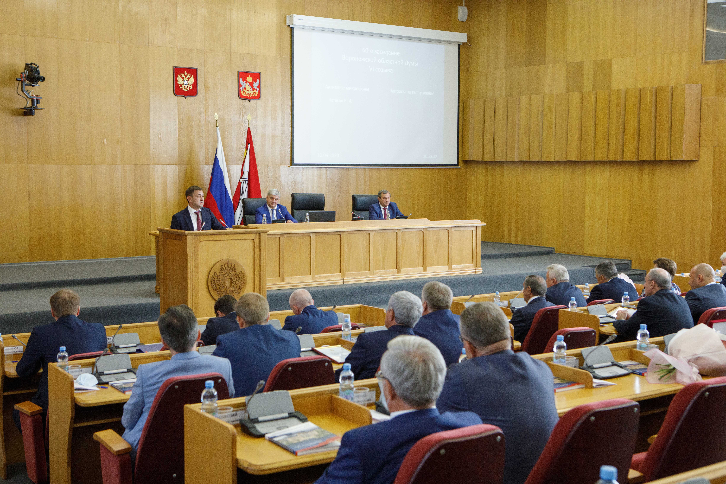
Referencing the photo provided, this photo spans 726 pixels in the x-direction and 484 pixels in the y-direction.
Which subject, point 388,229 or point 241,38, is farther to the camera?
point 241,38

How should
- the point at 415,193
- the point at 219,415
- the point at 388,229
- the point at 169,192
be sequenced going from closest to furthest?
the point at 219,415
the point at 388,229
the point at 169,192
the point at 415,193

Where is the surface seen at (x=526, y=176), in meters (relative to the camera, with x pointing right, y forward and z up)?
(2.69, 11.61, 1.07)

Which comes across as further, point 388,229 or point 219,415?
point 388,229

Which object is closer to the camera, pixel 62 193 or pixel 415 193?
pixel 62 193

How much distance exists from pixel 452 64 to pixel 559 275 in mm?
7078

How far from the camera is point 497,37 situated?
1187 cm

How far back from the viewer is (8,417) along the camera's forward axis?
416 cm

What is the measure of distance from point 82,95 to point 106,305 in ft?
12.2

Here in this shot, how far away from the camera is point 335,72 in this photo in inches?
424

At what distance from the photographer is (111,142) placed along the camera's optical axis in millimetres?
9320

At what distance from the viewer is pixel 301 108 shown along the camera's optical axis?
10.6 m

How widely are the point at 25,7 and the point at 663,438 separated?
8.84 m

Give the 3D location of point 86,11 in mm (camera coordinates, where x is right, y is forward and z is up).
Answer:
(-3531, 9000, 2938)

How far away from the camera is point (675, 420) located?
242 cm

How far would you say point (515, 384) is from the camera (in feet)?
7.65

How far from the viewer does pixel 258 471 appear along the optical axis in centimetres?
222

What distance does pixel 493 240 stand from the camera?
1225 cm

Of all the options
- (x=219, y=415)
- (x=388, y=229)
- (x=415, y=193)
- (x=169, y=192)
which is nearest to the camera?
(x=219, y=415)

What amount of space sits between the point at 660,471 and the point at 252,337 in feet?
6.23

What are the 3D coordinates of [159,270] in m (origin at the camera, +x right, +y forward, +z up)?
(-1.92, 6.66, -0.27)

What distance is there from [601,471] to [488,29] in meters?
11.2

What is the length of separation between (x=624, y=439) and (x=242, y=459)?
1.23 meters
